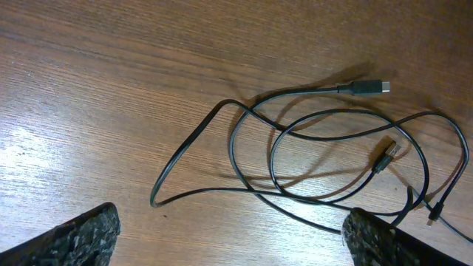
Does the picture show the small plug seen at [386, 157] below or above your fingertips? above
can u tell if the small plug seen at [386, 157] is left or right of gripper right
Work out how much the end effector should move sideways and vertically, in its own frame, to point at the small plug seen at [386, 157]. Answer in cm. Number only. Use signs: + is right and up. [14.9, -5.3]
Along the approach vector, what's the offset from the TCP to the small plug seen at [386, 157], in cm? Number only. 13.1
